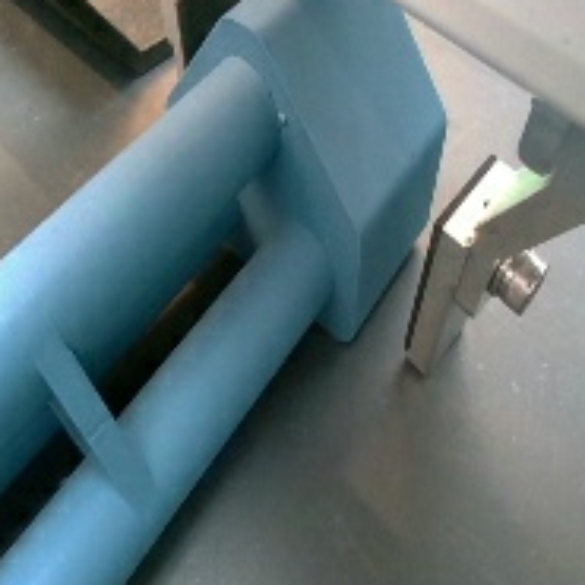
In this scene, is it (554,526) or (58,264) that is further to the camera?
(554,526)

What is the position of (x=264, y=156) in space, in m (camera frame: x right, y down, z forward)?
(-0.006, -0.022, 0.105)

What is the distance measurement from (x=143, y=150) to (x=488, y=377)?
94mm

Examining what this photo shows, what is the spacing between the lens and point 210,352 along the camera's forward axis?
10.4 centimetres

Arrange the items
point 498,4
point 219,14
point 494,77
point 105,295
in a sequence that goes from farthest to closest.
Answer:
point 494,77 > point 219,14 > point 105,295 > point 498,4

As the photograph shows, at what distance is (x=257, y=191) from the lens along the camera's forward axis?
124mm

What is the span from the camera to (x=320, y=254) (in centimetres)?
11.7

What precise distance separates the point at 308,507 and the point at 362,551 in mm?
14

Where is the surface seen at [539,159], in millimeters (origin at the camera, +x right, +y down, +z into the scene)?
(48, -19, 97)

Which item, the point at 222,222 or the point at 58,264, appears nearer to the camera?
the point at 58,264

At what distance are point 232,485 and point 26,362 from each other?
5.2 centimetres

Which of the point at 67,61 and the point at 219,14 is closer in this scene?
the point at 219,14

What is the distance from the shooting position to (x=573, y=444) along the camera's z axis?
0.118m

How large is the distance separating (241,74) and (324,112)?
0.018m

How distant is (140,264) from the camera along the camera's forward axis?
3.46 inches

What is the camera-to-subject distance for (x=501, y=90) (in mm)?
195

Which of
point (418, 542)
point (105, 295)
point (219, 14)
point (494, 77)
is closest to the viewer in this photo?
point (105, 295)

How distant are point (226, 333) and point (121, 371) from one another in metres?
0.039

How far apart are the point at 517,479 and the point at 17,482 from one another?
116 millimetres

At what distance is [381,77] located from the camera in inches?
4.49

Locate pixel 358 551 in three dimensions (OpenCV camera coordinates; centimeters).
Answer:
(1.4, 4.2, 10.5)

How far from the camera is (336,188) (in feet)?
0.343

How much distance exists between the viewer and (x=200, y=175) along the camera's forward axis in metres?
0.094
